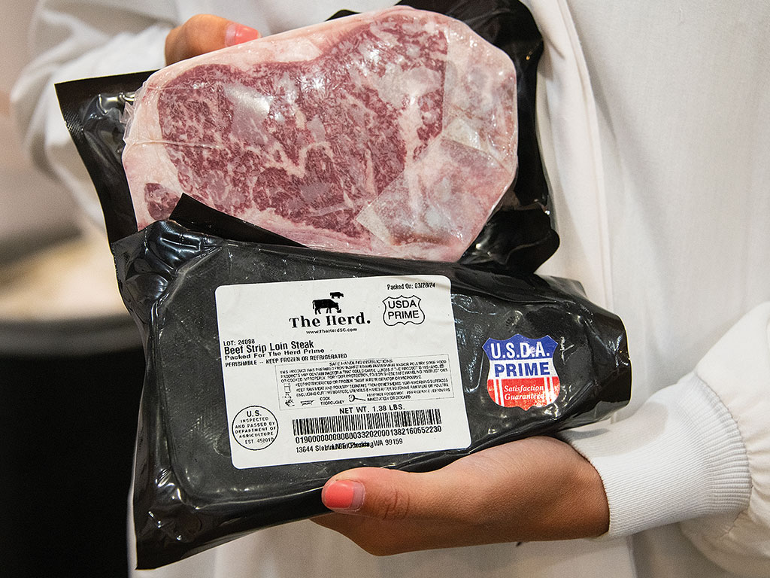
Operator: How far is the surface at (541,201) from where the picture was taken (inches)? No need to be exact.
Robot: It's about 17 inches away.
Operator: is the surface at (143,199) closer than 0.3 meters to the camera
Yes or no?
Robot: no
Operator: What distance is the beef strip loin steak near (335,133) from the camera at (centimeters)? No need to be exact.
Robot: About 39 centimeters.
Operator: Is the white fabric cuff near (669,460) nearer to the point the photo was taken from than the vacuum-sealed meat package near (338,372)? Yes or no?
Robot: no
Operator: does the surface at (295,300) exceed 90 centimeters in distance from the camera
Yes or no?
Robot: no
